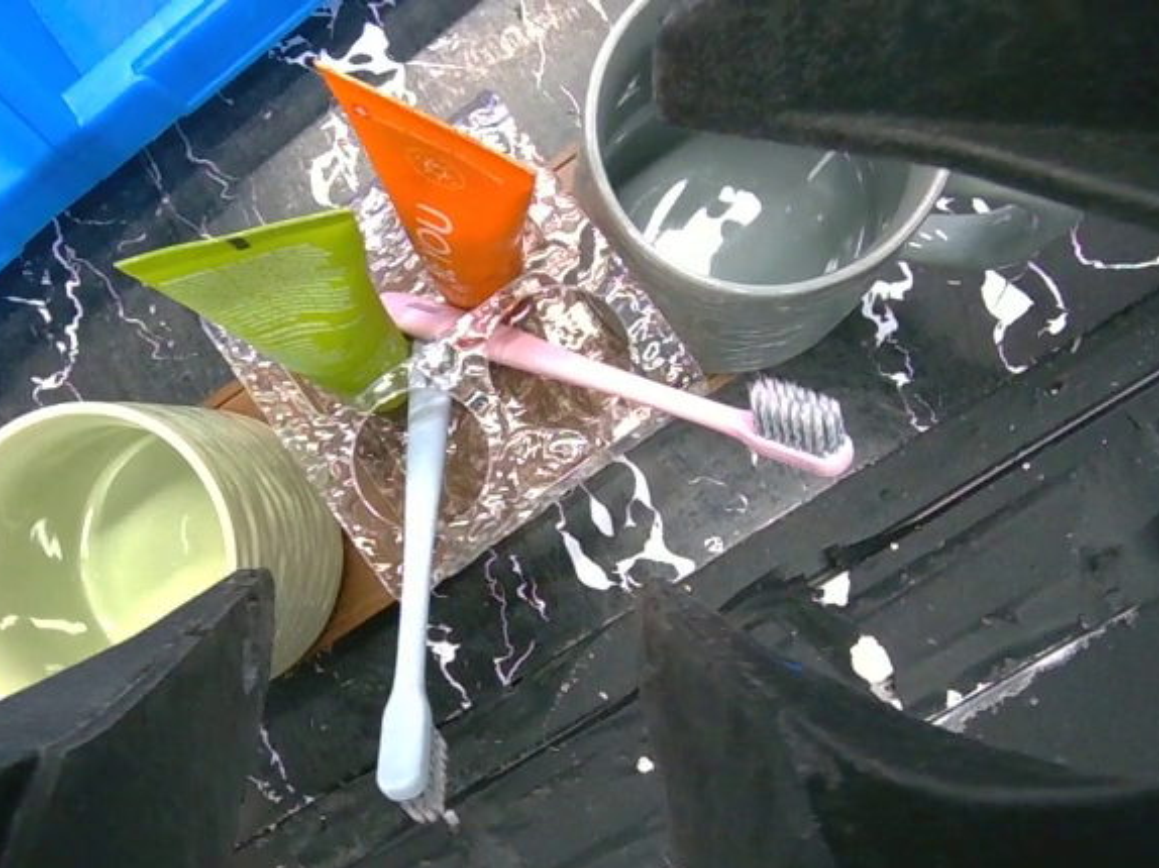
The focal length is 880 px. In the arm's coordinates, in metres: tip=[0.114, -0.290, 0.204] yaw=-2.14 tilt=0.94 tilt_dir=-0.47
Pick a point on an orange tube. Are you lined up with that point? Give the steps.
Orange tube: pixel (457, 186)
Where the gripper would land if it went straight down: (519, 569)
Error right in the image ≈ -0.001 m
Error up in the image ≈ 0.080 m
Image right, in the arm's axes = (cos(yaw), sin(yaw)) = (cos(-2.14), sin(-2.14)) = (-0.539, -0.842)
Image up, in the arm's axes = (-sin(yaw), cos(yaw)) = (0.842, -0.539)
Move = error right * image right + error up * image up = -0.001 * (-0.539, -0.842) + 0.080 * (0.842, -0.539) = (0.068, -0.042) m
Target = tip + move = (0.114, -0.290) + (0.068, -0.042) = (0.182, -0.332) m
Length of the move = sqrt(0.068^2 + (-0.042)^2) = 0.080 m
Lined up (within 0.02 m)? 0.080 >= 0.02, so no
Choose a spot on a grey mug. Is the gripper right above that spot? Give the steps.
Grey mug: pixel (748, 323)
Where the gripper would land if it went straight down: (519, 569)
Error right in the image ≈ 0.068 m
Error up in the image ≈ 0.068 m
Image right, in the arm's axes = (cos(yaw), sin(yaw)) = (cos(-2.14), sin(-2.14)) = (-0.539, -0.842)
Image up, in the arm's axes = (-sin(yaw), cos(yaw)) = (0.842, -0.539)
Move = error right * image right + error up * image up = 0.068 * (-0.539, -0.842) + 0.068 * (0.842, -0.539) = (0.021, -0.094) m
Target = tip + move = (0.114, -0.290) + (0.021, -0.094) = (0.135, -0.384) m
Length of the move = sqrt(0.021^2 + (-0.094)^2) = 0.096 m
Lined up (within 0.02 m)? 0.096 >= 0.02, so no
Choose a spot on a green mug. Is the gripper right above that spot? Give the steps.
Green mug: pixel (118, 499)
Where the gripper would land if it went straight down: (519, 569)
Error right in the image ≈ -0.143 m
Error up in the image ≈ 0.026 m
Image right, in the arm's axes = (cos(yaw), sin(yaw)) = (cos(-2.14), sin(-2.14)) = (-0.539, -0.842)
Image up, in the arm's axes = (-sin(yaw), cos(yaw)) = (0.842, -0.539)
Move = error right * image right + error up * image up = -0.143 * (-0.539, -0.842) + 0.026 * (0.842, -0.539) = (0.099, 0.106) m
Target = tip + move = (0.114, -0.290) + (0.099, 0.106) = (0.213, -0.184) m
Length of the move = sqrt(0.099^2 + 0.106^2) = 0.145 m
Lined up (within 0.02 m)? 0.145 >= 0.02, so no
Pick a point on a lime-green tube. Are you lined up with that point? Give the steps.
Lime-green tube: pixel (273, 281)
Where the gripper would land if it went straight down: (519, 569)
Error right in the image ≈ -0.042 m
Error up in the image ≈ 0.065 m
Image right, in the arm's axes = (cos(yaw), sin(yaw)) = (cos(-2.14), sin(-2.14)) = (-0.539, -0.842)
Image up, in the arm's axes = (-sin(yaw), cos(yaw)) = (0.842, -0.539)
Move = error right * image right + error up * image up = -0.042 * (-0.539, -0.842) + 0.065 * (0.842, -0.539) = (0.077, 0.000) m
Target = tip + move = (0.114, -0.290) + (0.077, 0.000) = (0.191, -0.290) m
Length of the move = sqrt(0.077^2 + 0.000^2) = 0.077 m
Lined up (within 0.02 m)? 0.077 >= 0.02, so no
